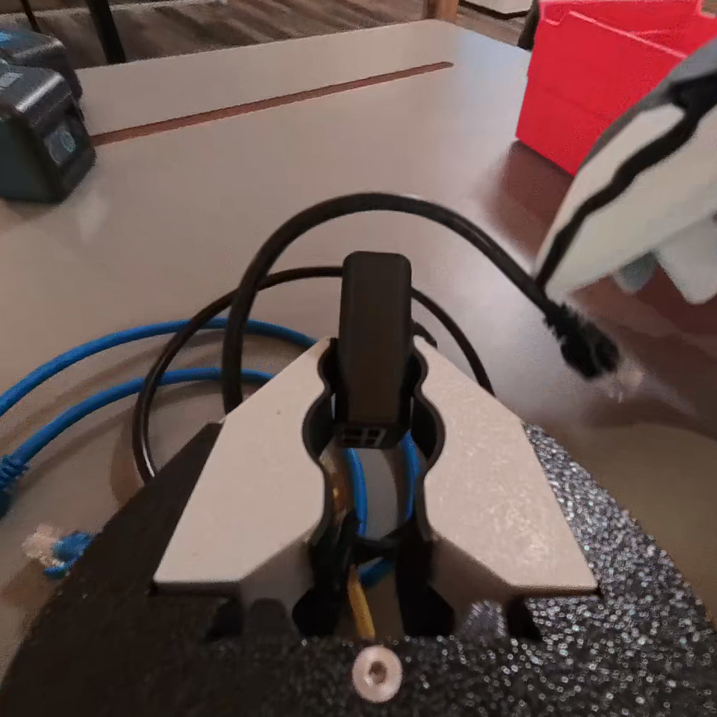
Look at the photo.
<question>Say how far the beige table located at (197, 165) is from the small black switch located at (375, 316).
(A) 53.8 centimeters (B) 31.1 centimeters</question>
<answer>B</answer>
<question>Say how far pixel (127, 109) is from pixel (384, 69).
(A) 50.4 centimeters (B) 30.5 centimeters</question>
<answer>B</answer>
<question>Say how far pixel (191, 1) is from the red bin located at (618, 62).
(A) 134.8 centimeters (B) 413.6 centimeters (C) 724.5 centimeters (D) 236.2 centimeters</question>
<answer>B</answer>
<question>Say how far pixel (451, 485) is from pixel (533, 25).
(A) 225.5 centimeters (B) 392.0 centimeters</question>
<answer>A</answer>
